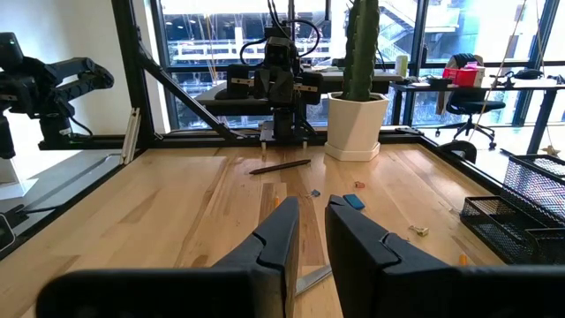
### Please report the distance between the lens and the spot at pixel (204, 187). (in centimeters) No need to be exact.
54 centimeters

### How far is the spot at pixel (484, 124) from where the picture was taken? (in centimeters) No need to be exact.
357 centimeters

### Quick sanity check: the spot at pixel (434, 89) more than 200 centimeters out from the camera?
Yes

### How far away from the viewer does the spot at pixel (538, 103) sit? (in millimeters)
3424 millimeters

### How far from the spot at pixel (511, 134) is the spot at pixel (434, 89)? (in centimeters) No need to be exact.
172 centimeters

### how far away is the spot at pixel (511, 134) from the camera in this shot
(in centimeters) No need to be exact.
347 centimeters

